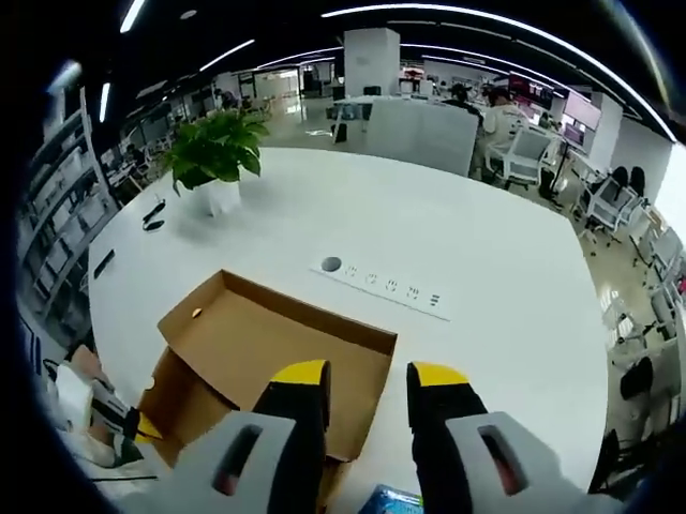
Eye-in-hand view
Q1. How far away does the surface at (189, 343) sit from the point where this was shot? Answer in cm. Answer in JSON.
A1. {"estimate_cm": 23.3}

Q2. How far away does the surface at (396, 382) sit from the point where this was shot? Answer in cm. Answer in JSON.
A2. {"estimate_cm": 29.2}

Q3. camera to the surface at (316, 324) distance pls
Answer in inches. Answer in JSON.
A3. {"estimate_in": 11.6}

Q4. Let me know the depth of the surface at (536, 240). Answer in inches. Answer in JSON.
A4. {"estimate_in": 20.0}

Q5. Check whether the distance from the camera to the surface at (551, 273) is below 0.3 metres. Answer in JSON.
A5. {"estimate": false}

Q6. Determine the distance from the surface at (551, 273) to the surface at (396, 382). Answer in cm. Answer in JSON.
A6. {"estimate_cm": 47.4}

